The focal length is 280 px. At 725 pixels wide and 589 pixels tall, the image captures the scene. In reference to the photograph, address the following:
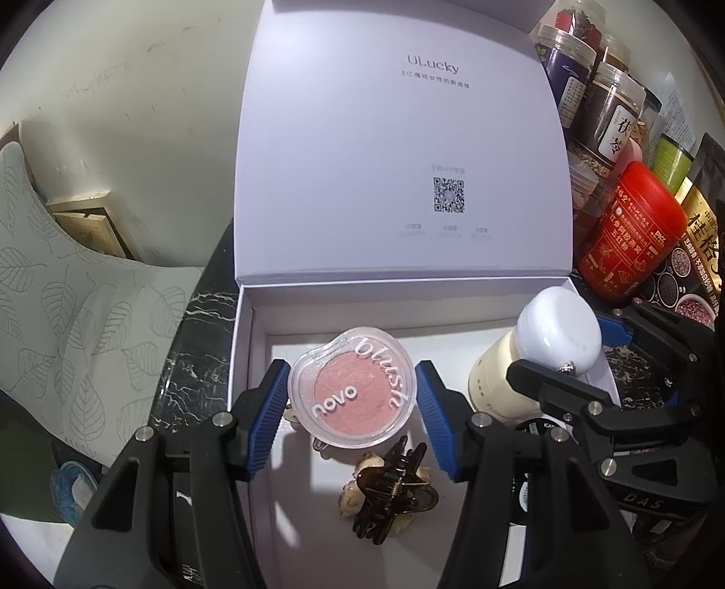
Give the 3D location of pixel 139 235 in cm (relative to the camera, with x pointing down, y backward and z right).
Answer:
(-13.5, -52.8, -52.9)

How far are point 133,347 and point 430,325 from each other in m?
0.564

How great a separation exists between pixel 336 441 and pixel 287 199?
11.3cm

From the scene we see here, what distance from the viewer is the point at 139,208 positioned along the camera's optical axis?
46.0 cm

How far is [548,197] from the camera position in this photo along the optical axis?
148 mm

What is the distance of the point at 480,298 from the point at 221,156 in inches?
16.47

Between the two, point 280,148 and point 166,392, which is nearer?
point 280,148

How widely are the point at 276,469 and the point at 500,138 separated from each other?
240 mm

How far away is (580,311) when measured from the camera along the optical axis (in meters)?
0.106

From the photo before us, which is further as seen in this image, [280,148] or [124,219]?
[124,219]

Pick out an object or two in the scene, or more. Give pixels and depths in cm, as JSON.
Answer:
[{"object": "white box", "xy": [244, 344], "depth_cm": 12.9}]

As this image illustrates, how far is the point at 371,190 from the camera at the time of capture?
13.4cm

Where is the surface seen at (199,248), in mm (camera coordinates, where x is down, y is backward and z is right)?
(-93, -553, -346)

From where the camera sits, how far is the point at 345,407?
0.356 ft

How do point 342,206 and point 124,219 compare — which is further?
point 124,219

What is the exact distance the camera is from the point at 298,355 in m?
0.172

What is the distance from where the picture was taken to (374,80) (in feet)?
0.410

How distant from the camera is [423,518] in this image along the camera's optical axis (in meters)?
0.118
